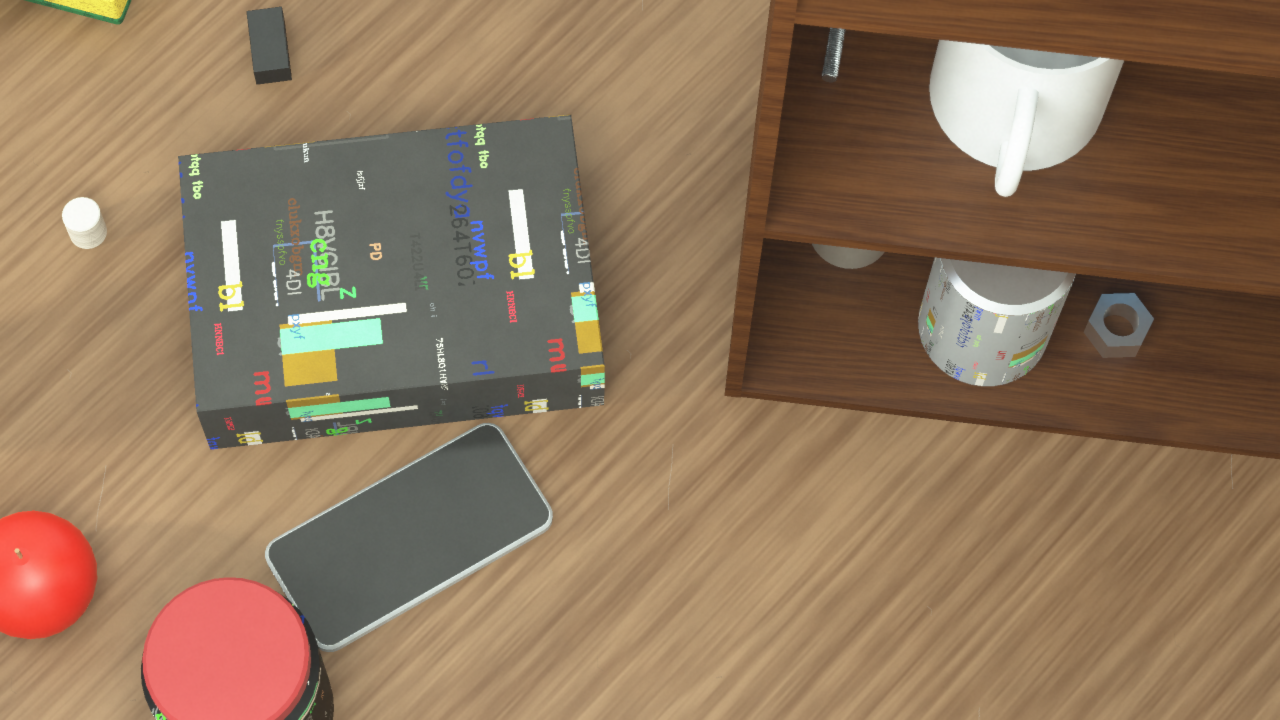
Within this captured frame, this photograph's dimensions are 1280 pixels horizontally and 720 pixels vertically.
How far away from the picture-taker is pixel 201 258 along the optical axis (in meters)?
1.50

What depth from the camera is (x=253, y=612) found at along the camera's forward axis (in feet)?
4.48

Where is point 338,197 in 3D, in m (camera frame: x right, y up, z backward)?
(-0.167, 0.090, -1.510)

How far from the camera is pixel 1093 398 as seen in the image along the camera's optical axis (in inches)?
60.16

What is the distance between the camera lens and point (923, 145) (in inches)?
53.02

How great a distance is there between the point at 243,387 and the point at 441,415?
11.4 cm

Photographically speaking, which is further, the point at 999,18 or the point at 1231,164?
the point at 1231,164

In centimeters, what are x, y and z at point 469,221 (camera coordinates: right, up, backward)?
(-9.4, 7.7, -150.6)

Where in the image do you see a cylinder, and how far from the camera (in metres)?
(84,222), 1.540 metres

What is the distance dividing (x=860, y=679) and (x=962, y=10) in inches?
18.41

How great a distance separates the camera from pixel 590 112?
1.60 m

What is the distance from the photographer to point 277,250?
1497mm

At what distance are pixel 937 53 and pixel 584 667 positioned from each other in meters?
0.39

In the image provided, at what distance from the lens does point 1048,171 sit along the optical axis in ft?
4.40

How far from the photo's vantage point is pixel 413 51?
161.3 cm

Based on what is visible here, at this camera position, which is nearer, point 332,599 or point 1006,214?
point 1006,214

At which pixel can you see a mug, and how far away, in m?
(1019, 104), 1.259 m
